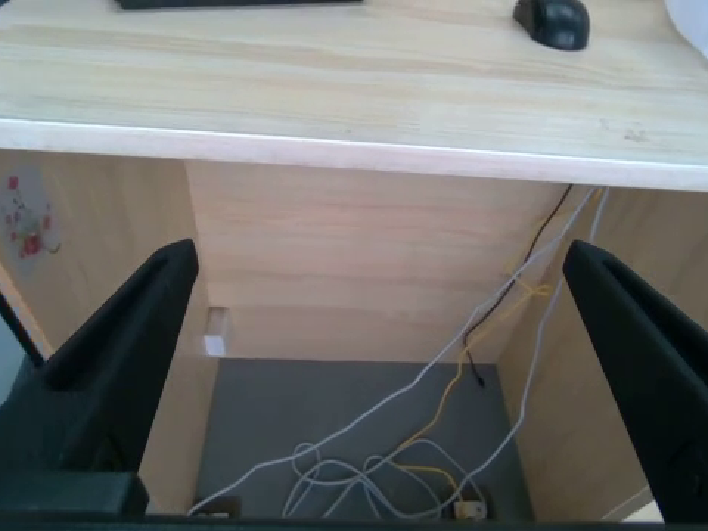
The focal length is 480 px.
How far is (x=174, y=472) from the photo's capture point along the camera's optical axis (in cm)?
91.0

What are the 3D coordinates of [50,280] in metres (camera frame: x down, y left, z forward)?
(0.014, 0.277, 0.448)

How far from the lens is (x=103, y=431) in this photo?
3.22 inches

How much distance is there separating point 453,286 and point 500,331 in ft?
0.706

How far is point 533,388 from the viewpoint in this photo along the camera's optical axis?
115.2 centimetres

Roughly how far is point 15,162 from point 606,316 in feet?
1.454

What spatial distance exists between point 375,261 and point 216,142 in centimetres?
83.2

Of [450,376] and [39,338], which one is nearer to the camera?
[39,338]

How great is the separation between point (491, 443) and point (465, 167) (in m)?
1.108

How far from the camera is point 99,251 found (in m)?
0.545

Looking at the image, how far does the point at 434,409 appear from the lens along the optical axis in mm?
1259

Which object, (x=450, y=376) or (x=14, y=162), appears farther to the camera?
(x=450, y=376)

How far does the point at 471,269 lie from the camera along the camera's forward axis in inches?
43.46

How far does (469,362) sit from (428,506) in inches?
15.75

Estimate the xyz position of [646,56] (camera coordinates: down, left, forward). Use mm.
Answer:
(-186, -261, 441)

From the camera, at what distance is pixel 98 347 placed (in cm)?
9.4

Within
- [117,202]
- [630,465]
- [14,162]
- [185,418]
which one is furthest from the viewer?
[185,418]

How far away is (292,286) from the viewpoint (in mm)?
1121

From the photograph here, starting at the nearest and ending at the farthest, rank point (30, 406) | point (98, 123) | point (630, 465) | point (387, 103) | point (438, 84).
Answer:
point (30, 406)
point (98, 123)
point (387, 103)
point (438, 84)
point (630, 465)

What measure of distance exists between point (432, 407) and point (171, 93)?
112.6 cm

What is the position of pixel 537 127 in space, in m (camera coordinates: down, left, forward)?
(-0.084, -0.113, 0.304)

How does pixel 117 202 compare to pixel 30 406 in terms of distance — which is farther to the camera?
pixel 117 202

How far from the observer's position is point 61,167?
1.527ft
